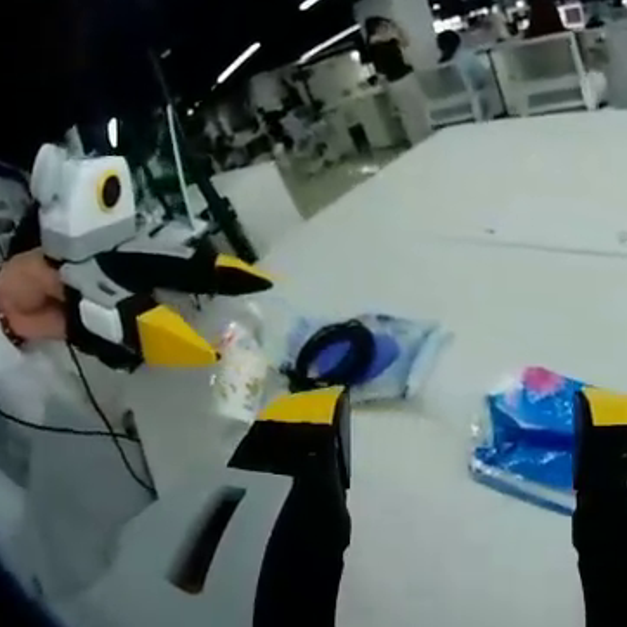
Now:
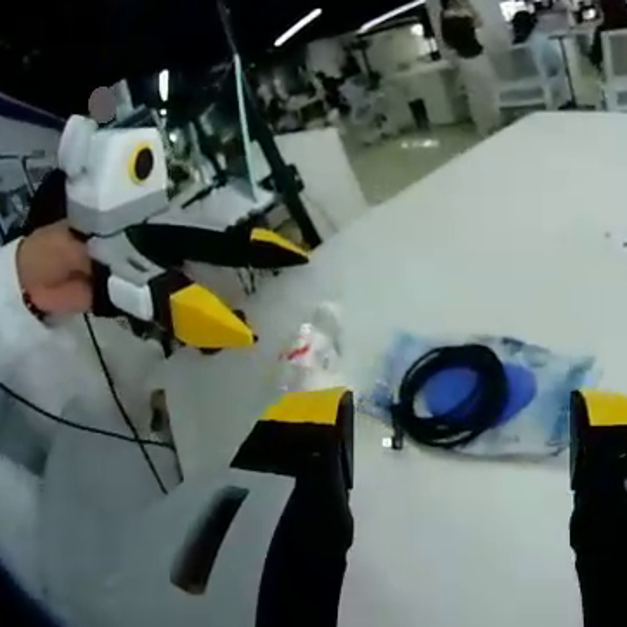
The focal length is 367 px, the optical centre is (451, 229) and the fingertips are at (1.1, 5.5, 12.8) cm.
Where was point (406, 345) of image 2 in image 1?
[303, 328]
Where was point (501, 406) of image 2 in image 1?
[367, 365]
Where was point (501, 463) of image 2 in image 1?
[367, 409]
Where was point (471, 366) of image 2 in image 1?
[349, 338]
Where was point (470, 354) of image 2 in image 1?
[349, 329]
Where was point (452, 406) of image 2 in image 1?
[332, 367]
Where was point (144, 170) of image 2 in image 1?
[112, 198]
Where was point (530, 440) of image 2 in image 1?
[387, 389]
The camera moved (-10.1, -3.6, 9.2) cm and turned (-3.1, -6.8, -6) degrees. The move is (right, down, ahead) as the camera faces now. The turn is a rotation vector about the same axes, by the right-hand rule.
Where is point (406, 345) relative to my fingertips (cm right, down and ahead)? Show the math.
Match in image 1: (303, 328)
Lens distortion: too large to triangulate
Depth by eye ≈ 36.8 cm
Right of the camera ≈ -4.7 cm
Down from the camera ≈ 12.1 cm
Offset = (right, down, depth) − fingertips = (-4.7, 12.1, 36.8) − (1.1, 5.5, 12.8) = (-5.8, 6.6, 24.0) cm
If I closed now, would that point be between the fingertips? no
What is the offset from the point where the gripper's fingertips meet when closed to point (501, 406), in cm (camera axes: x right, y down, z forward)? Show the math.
Match in image 1: (367, 365)
Lens distortion: too large to triangulate
Depth by eye ≈ 28.4 cm
Right of the camera ≈ 4.3 cm
Down from the camera ≈ 15.1 cm
Offset = (right, down, depth) − fingertips = (4.3, 15.1, 28.4) − (1.1, 5.5, 12.8) = (3.2, 9.6, 15.6) cm
If I closed now, would that point be between the fingertips? no
